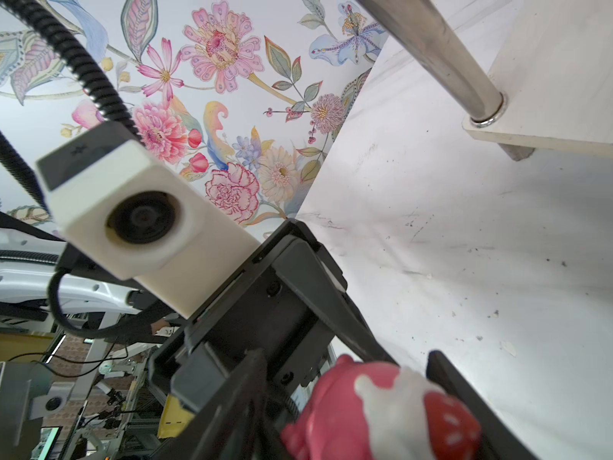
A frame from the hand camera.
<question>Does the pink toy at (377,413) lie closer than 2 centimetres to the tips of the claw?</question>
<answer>no</answer>
